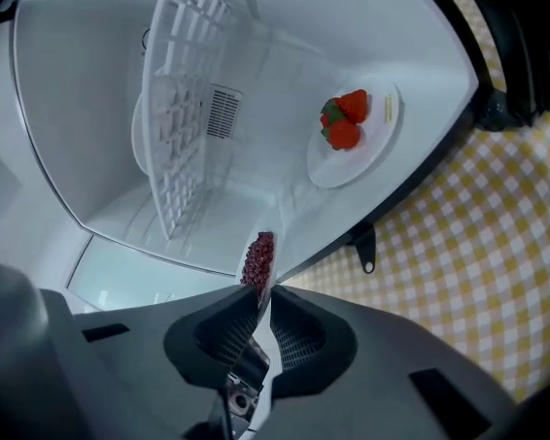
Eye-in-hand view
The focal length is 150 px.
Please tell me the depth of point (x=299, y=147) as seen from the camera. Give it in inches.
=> Point (x=299, y=147) sits about 10.9 in away.
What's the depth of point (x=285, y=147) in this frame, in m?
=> The depth is 0.279 m.
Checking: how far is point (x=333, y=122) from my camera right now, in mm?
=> It's roughly 146 mm from the lens.
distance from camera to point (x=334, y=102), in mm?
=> Approximately 147 mm.
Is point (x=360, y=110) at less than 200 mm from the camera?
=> Yes
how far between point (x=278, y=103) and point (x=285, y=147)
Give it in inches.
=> Estimated: 3.4 in.
